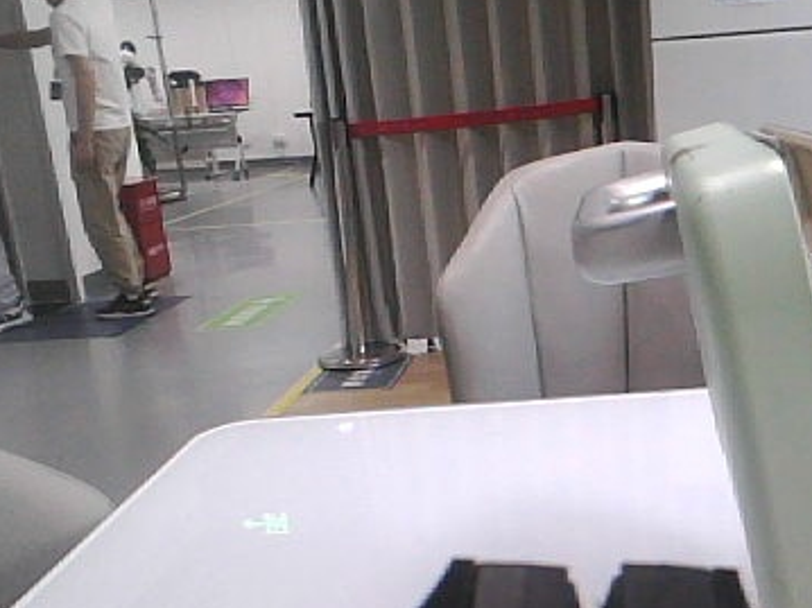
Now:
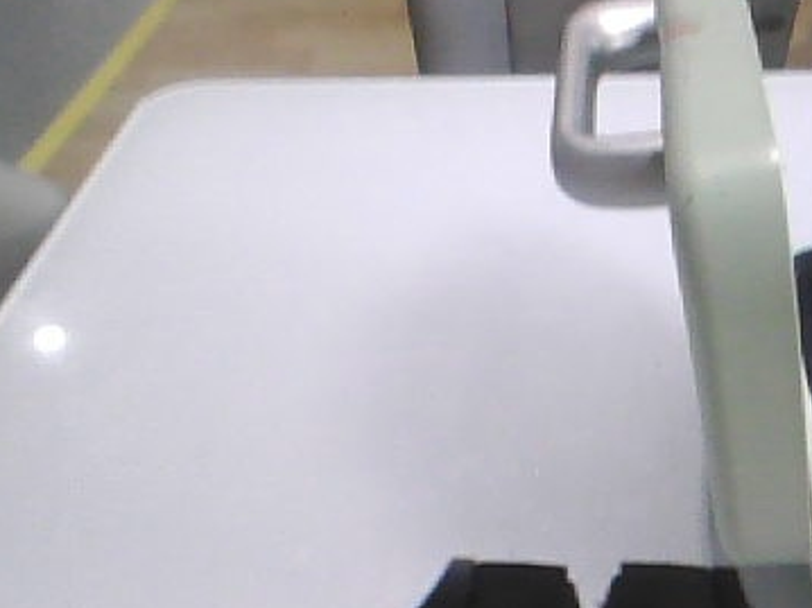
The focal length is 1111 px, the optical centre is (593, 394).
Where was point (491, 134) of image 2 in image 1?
[527, 439]
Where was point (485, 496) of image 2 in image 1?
out of view
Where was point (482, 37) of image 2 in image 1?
hidden
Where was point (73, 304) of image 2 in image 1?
[107, 582]
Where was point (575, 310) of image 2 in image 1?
[612, 558]
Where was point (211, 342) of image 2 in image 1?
[241, 601]
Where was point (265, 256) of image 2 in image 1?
[303, 535]
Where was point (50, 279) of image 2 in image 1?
[89, 563]
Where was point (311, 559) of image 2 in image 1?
out of view
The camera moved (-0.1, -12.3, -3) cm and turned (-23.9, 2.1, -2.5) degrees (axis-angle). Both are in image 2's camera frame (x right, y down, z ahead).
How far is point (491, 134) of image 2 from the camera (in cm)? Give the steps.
In image 1: (527, 439)
Lens distortion: small
Corrected for the turn = (527, 439) rotated by (23.9, -2.1, 2.5) degrees = (488, -50)
Disparity in y = -50 − 134 = -184 px
Pixels from centre = -50 − 394 = -444 px
Depth = (focal length × move down − pixels from centre × move ahead) ÷ disparity = (1111 × (-12.3) − (-444) × (-3)) ÷ (-184) = (-13665.3 − 1332) ÷ (-184) = -14997.3 ÷ (-184) = 81.5 cm
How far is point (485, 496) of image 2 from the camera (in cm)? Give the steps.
In image 1: out of view, so can't triangulate
Depth by eye ≈ 53.7 cm
